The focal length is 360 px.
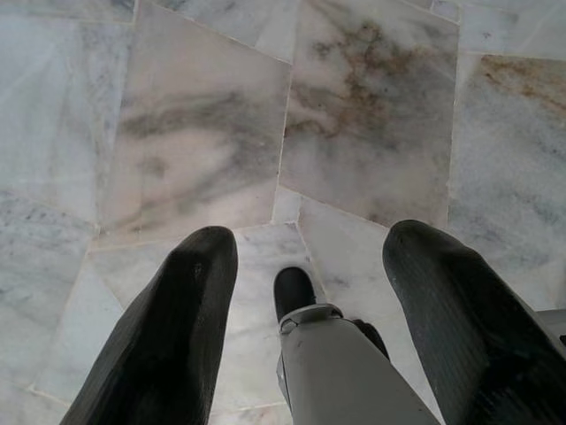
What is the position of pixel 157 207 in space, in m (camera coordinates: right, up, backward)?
(-0.243, 0.011, -0.677)

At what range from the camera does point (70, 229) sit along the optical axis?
26.63 inches

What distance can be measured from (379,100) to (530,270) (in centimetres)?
42.9

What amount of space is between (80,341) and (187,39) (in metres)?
0.61

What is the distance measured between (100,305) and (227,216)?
0.29 meters

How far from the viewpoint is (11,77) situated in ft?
2.31

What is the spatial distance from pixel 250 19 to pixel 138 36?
0.23 m

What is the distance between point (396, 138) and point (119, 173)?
0.53m

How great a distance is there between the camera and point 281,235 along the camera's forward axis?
67.3 centimetres

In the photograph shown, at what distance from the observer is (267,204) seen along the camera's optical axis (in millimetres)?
677

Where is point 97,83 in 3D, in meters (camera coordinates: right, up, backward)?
(-0.372, 0.254, -0.702)

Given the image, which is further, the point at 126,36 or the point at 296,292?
the point at 126,36

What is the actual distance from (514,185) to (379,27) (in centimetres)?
40.5

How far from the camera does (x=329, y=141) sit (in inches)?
27.10

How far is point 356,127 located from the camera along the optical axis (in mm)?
692

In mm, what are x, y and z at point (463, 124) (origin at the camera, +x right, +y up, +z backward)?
(343, 173, -698)

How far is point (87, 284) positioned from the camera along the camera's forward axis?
66.8 cm

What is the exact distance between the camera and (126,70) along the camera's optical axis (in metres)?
0.70

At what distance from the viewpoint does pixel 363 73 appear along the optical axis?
702 millimetres
